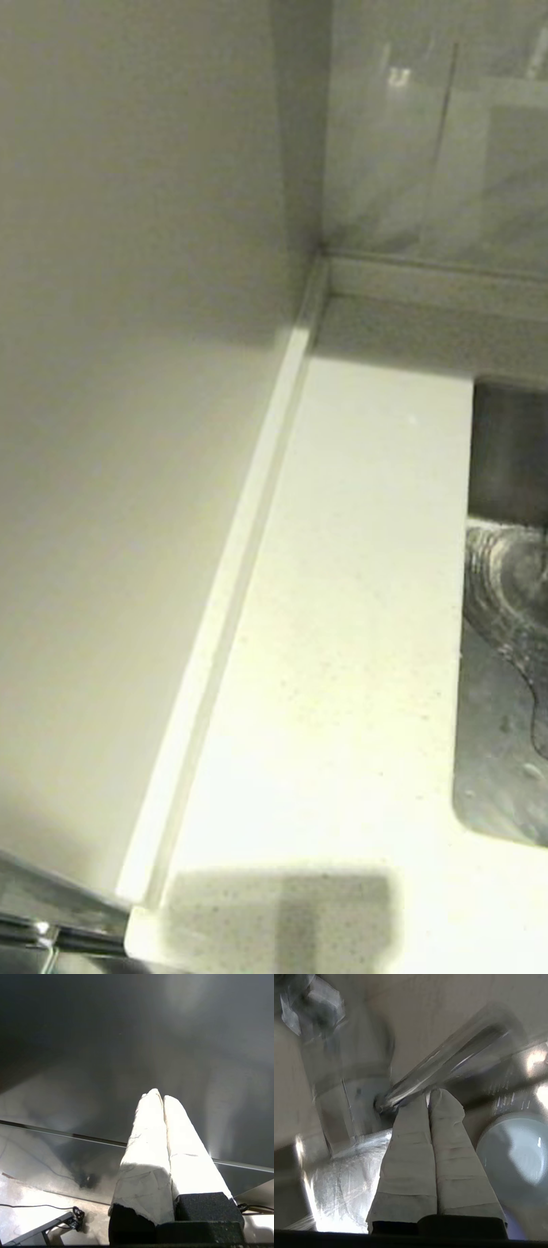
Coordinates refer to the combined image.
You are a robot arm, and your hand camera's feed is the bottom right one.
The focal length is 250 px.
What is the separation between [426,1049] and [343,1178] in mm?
292

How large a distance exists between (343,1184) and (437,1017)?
0.318 m

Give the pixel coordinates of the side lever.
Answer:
(447, 1061)

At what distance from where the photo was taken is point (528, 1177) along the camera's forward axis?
1.180ft

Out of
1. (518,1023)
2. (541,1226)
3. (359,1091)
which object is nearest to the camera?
(359,1091)

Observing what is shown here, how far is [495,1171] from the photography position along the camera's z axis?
1.214ft

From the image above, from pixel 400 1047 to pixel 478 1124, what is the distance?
218 millimetres

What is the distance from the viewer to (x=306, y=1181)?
418 millimetres

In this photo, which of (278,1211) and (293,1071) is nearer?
(293,1071)

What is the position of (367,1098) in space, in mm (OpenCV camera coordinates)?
(-24, -7, 132)

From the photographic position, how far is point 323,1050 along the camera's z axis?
0.432 feet

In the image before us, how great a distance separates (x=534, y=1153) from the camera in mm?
361

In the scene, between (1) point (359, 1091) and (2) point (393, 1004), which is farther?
(2) point (393, 1004)

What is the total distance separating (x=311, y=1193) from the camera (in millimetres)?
414

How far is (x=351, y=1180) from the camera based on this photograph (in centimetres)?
40.9

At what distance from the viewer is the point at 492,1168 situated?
37.1 cm

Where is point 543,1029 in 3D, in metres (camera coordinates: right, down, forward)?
(0.101, -0.062, 0.189)

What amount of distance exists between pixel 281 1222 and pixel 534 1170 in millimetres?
381
